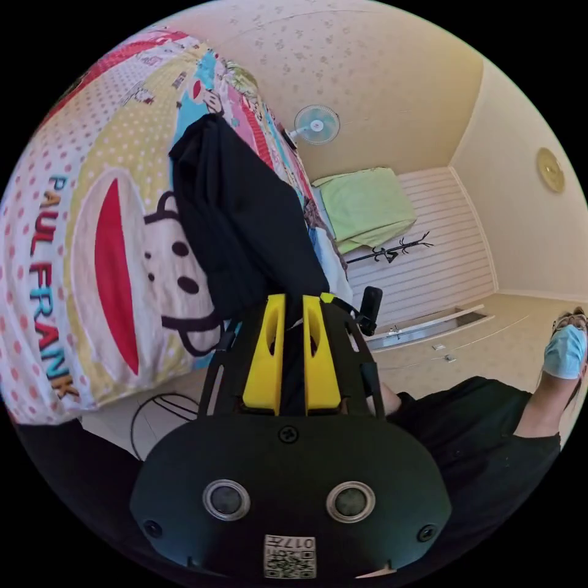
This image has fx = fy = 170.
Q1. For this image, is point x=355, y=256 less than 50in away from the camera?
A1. no

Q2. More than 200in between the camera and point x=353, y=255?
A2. no

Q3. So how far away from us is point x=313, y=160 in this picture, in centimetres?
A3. It's roughly 153.0cm from the lens.

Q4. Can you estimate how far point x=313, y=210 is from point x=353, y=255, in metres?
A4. approx 1.523m

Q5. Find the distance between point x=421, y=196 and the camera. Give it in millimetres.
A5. The depth is 1799mm.

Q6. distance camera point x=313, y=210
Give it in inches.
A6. Somewhere near 32.9in.

